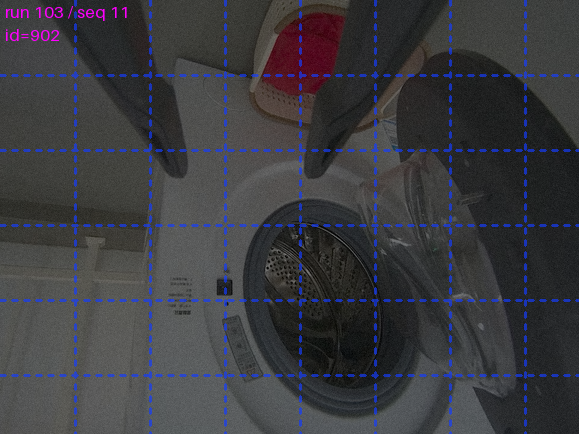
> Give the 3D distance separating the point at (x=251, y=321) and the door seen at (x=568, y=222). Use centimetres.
34.6
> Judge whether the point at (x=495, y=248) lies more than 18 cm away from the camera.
yep
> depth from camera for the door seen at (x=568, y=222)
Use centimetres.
19.5
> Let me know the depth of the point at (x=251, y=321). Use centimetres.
41.9
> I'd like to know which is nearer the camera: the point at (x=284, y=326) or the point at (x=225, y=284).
point at (x=225, y=284)
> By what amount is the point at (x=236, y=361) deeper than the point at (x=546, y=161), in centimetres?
18.4
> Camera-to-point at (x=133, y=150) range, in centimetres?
79.9
